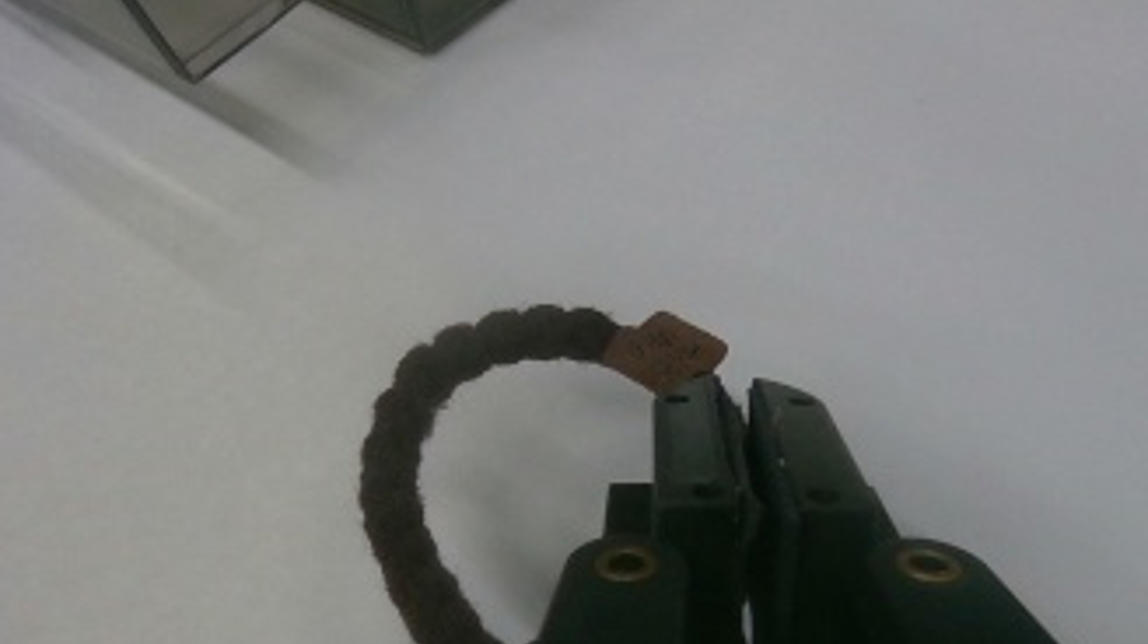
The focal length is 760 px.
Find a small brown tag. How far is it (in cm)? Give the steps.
Location: (673, 351)
Edge pixels: (616, 330), (704, 373)
Apparent size = sqrt((704 - 616)^2 + (373 - 330)^2) = 98 px
True size ≈ 1.5 cm
Distance = focal length * true size / apparent size = 760 * 1.5 / 98 = 11.6 cm
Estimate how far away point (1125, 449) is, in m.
0.161
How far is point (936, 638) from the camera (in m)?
0.060
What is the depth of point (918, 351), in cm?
17.5
